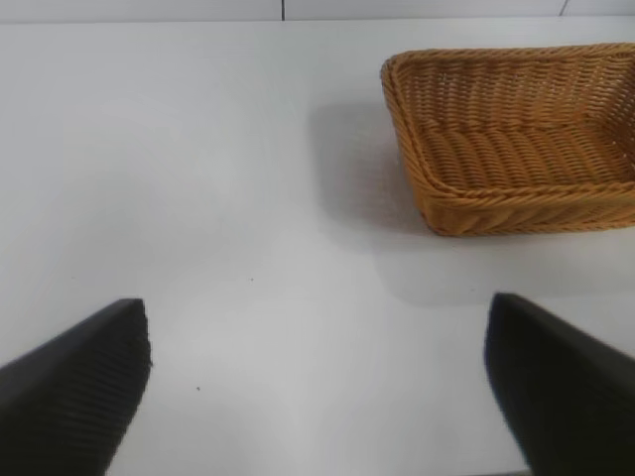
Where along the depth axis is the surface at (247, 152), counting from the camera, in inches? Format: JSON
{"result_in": 20.2}

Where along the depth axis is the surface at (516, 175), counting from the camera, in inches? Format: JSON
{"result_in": 19.5}

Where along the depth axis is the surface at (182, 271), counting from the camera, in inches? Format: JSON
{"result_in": 16.5}

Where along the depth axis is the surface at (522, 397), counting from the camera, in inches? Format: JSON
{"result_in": 3.9}

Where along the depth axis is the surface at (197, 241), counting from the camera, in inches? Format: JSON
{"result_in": 17.3}

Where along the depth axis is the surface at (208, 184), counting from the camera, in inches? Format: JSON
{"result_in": 19.0}

